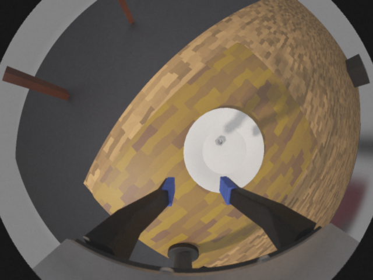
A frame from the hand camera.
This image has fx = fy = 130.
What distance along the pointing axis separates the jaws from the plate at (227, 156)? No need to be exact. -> The plate at (227, 156): 13 centimeters.
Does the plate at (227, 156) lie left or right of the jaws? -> Right, I think.
